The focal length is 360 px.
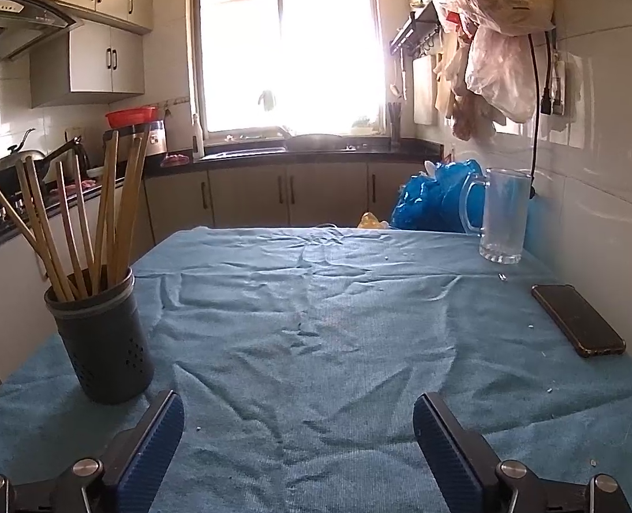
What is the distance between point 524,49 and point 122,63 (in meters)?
2.024

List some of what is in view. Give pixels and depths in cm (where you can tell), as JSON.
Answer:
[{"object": "phone", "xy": [578, 319], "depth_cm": 35.4}, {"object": "glass jug", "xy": [504, 216]}]

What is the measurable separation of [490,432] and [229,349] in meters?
0.250

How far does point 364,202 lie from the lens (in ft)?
5.249

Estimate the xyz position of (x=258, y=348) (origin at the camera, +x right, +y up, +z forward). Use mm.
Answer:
(-56, -90, 335)

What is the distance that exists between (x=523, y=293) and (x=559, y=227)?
1.036 feet

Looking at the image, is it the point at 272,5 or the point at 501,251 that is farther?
the point at 272,5

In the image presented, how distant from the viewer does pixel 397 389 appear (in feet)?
0.914

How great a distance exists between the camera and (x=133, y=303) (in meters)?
0.261

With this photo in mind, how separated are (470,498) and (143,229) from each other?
1815 millimetres

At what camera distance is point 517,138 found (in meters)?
0.787

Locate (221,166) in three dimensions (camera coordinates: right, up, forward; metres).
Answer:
(-0.435, 0.429, 1.585)

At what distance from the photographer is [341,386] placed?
0.285 m

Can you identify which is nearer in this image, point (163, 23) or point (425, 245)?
point (425, 245)

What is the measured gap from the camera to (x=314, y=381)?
0.957ft

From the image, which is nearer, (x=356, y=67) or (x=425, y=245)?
(x=425, y=245)

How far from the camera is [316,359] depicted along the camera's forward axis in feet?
1.051

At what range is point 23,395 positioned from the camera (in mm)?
238
